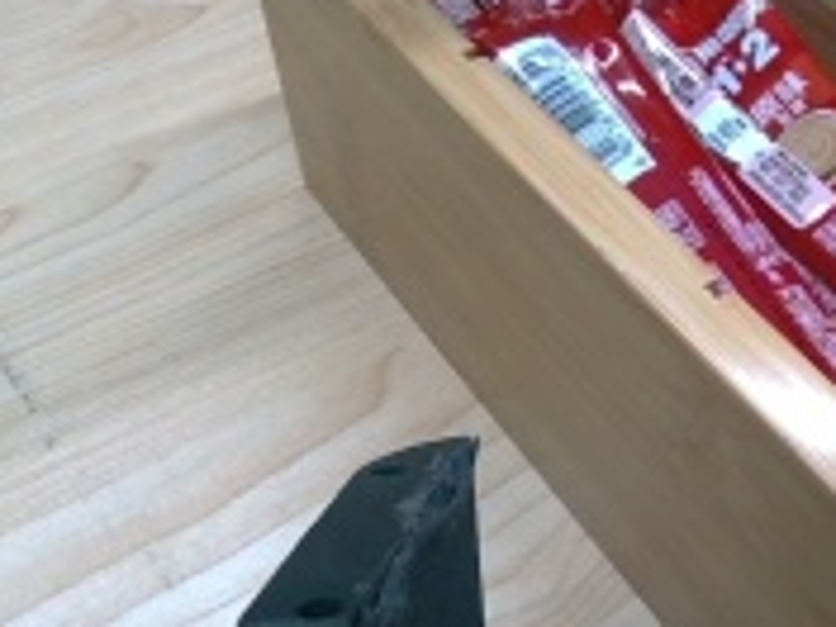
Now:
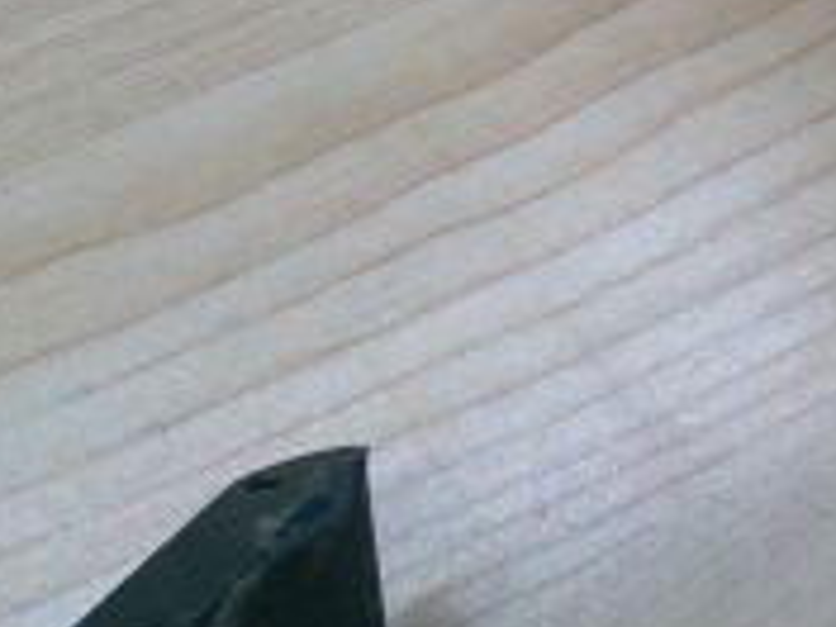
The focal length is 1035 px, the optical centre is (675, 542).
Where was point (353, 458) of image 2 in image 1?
on the gripper
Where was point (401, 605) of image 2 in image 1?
out of view
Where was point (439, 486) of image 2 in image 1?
out of view
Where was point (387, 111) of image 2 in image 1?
[128, 545]
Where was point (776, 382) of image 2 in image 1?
out of view
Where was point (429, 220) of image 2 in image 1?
[152, 625]
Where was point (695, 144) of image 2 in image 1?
hidden
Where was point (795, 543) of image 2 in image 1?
out of view
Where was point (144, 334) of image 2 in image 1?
out of view
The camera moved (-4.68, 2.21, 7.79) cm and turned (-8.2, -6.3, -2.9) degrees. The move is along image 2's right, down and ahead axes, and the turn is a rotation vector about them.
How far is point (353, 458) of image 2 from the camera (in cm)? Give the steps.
Match in image 1: it moves with the camera, so can't triangulate
Depth ≈ 8.9 cm
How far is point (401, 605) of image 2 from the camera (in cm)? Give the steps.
Match in image 1: out of view, so can't triangulate
Depth ≈ 10.5 cm
